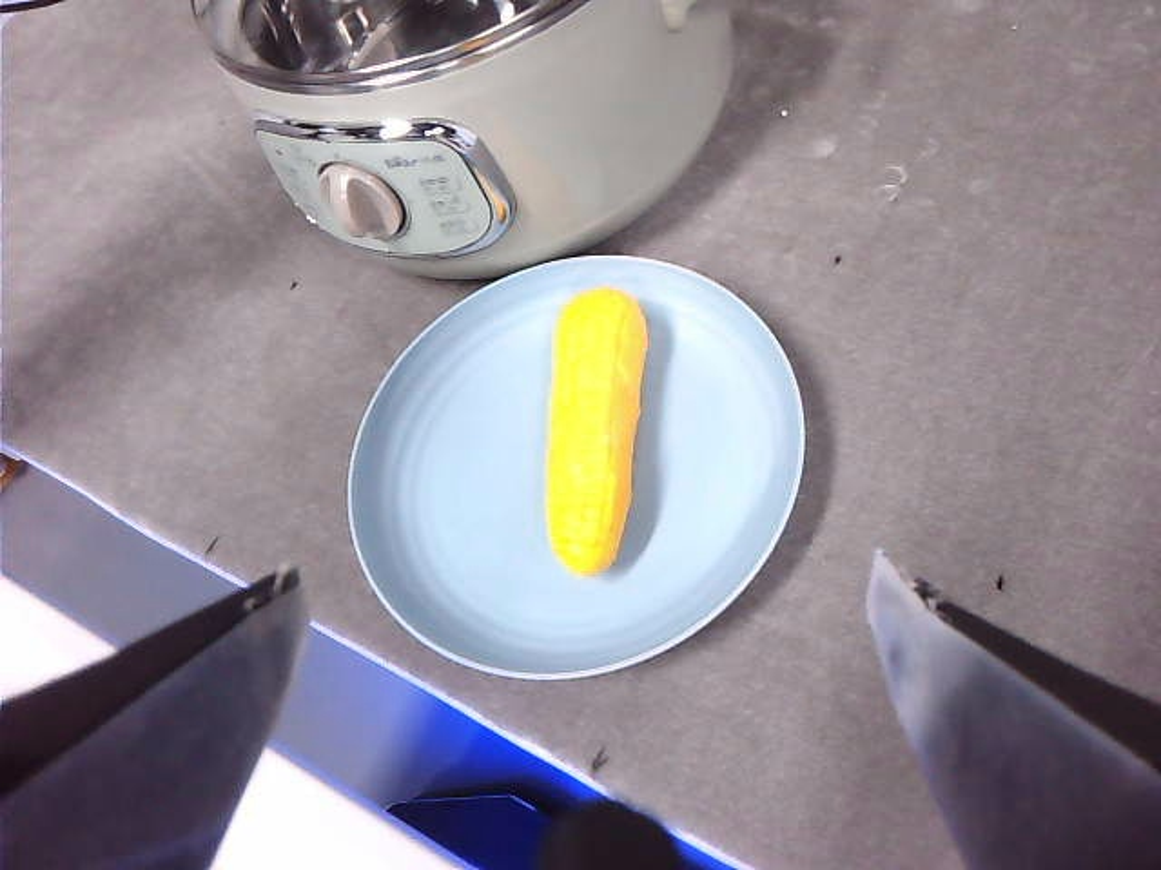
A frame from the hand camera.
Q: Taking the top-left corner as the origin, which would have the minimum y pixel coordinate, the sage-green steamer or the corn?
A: the sage-green steamer
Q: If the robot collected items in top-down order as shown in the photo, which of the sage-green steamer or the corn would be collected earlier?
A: the sage-green steamer
